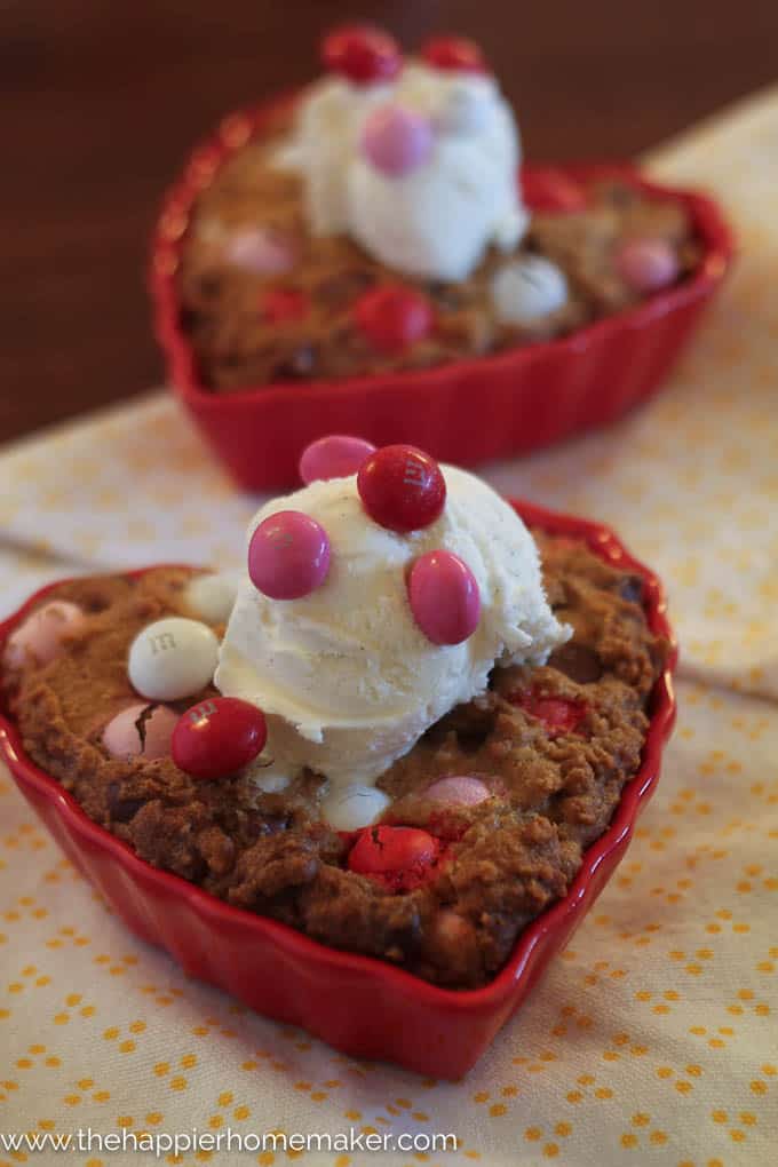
From the viewpoint of this photo, the white m&m candy seen at <173, 658> is 27 cm away.
The z-distance from the camera to the m&m candy seen at <219, 737> is 25 cm.
From the m&m candy seen at <219, 737> to the pink m&m candy seen at <443, 597> it is 4 cm.
The scoop of vanilla ice cream seen at <373, 638> is at a depth of 26 cm.
Of the pink m&m candy seen at <443, 597> and the red ceramic dish seen at <441, 393>, the one nearer the lens is the pink m&m candy.
The 3D distance between point <49, 644> and the red ceramic dish seen at <441, 393> comes to 10 cm.
The depth at point <672, 561> is 34 cm.
